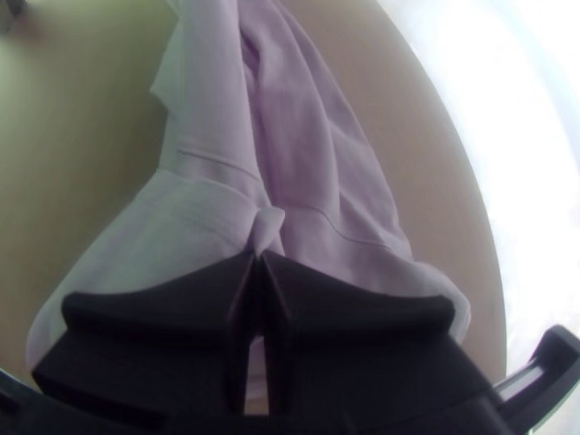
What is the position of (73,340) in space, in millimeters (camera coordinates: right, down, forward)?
(-37, 24, 34)

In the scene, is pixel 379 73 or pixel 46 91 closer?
pixel 46 91

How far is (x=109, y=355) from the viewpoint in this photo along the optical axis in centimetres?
3.4

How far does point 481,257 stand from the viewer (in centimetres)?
31.9

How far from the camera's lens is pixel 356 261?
0.219 meters

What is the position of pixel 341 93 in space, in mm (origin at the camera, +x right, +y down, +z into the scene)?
(62, -140, 294)

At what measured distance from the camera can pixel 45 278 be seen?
0.172 meters

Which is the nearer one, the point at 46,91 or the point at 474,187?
the point at 46,91

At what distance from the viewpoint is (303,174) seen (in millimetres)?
217

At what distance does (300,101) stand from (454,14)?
56.7 centimetres

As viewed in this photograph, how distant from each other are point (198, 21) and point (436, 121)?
0.340m

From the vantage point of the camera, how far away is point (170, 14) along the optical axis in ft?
0.848

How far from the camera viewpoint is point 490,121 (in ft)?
1.363

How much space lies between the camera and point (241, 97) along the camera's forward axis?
148 mm

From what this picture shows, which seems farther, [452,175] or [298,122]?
[452,175]

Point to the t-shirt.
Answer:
(219, 201)

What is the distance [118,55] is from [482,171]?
0.535m

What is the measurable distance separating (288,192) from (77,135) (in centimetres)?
21.3
